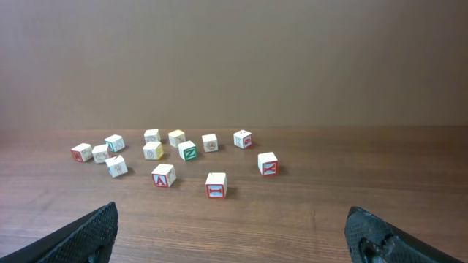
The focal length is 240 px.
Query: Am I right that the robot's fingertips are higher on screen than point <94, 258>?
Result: Yes.
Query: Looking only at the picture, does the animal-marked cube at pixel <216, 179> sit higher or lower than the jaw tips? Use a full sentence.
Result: The animal-marked cube at pixel <216, 179> is higher in the picture.
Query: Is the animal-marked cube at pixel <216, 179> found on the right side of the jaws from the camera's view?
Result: No.
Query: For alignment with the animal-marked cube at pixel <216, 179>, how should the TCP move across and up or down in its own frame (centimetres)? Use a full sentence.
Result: The sideways and vertical offset from the gripper's axis to the animal-marked cube at pixel <216, 179> is 2.6 cm left and 15.9 cm down.
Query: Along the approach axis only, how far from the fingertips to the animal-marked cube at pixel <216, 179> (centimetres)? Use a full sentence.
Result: Along where the gripper points, the separation between its tips and the animal-marked cube at pixel <216, 179> is 24.5 cm.
